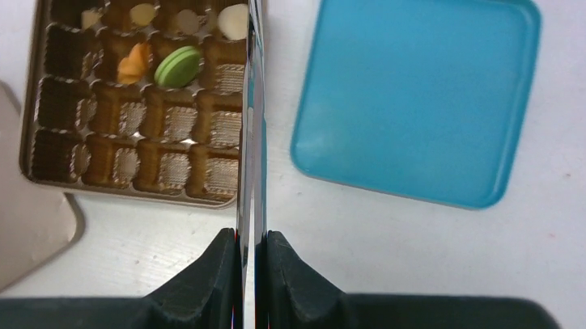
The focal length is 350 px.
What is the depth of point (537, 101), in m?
0.298
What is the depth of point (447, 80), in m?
0.304
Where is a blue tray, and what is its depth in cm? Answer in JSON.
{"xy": [420, 66], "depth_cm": 30.6}
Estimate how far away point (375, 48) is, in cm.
30.9
